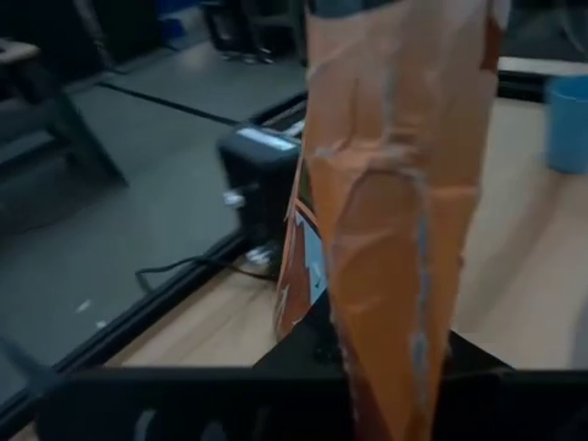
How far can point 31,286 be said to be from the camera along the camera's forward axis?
1854 mm

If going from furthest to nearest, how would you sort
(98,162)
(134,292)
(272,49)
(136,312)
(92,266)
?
(272,49), (98,162), (92,266), (134,292), (136,312)

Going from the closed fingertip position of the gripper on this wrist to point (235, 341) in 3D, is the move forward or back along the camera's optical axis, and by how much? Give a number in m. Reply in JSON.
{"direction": "forward", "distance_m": 0.282}

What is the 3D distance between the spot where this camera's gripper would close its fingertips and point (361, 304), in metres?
0.051

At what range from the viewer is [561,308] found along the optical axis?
1.120 feet

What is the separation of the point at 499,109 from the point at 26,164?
3.136 meters

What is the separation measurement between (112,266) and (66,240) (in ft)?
1.383

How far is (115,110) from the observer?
356.5 centimetres

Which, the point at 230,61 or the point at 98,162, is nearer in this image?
the point at 98,162

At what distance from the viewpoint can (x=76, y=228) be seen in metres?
2.170

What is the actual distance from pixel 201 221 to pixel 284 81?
1829 millimetres

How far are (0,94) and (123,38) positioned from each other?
2.255 m

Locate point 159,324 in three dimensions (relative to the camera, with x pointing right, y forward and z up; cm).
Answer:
(-14.0, 42.7, -10.9)

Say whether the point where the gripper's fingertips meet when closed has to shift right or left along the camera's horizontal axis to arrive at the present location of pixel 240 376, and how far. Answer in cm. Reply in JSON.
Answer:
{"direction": "left", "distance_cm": 2.3}

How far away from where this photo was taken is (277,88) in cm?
325.4

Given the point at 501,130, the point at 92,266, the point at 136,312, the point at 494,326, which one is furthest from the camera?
the point at 92,266

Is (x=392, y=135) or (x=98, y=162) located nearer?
(x=392, y=135)

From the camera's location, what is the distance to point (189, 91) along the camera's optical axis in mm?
3605

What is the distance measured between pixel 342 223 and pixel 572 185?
1.741ft

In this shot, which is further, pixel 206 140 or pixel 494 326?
pixel 206 140

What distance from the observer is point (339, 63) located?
0.208ft

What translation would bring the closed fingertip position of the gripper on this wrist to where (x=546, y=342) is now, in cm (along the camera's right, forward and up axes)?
(19.8, 21.2, -8.4)

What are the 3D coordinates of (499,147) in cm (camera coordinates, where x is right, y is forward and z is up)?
(30.4, 56.6, 10.8)

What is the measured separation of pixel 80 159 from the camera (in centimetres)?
269.3

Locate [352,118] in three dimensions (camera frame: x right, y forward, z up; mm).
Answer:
(9, 62, 16)

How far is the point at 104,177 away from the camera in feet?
8.480

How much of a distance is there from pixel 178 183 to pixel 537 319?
2220 millimetres
